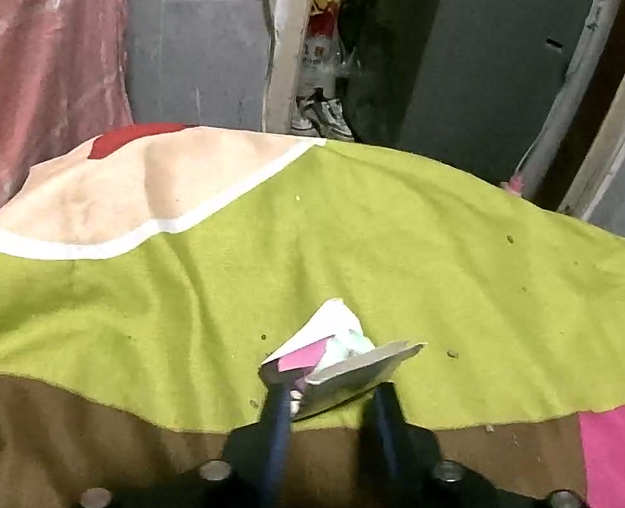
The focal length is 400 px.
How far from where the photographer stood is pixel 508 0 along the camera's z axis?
766 millimetres

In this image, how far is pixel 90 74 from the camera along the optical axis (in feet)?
1.034

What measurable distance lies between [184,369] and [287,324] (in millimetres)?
43

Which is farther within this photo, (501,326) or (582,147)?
(582,147)

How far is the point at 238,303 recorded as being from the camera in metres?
0.152

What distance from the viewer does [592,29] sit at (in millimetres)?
766

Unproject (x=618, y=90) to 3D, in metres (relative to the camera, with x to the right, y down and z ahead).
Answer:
(0.649, -0.378, 0.612)

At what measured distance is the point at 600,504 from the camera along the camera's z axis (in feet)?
0.328

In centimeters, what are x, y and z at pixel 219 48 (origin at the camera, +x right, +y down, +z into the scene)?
(-13.2, -29.4, 49.8)

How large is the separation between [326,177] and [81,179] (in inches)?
5.07

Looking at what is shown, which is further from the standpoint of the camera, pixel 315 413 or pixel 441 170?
pixel 441 170

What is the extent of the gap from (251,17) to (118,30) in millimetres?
192

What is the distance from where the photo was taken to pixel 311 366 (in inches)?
5.16

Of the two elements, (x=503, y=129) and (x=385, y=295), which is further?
(x=503, y=129)

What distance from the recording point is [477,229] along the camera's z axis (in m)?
0.215

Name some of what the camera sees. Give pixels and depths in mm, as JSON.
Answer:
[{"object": "patchwork cloth", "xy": [195, 273], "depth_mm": 153}]

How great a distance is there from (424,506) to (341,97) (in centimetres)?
152.0

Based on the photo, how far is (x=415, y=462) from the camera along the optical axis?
0.078 metres
